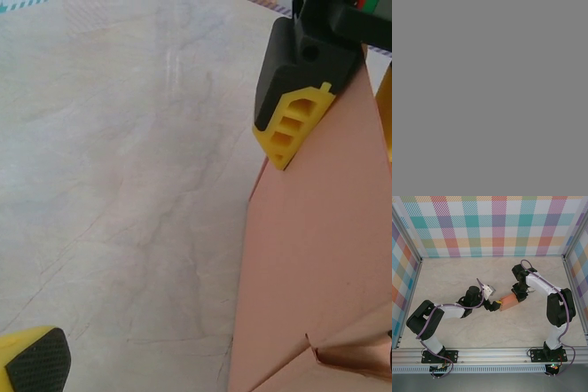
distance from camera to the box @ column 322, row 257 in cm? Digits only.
11.1
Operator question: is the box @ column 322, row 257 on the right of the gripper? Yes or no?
yes
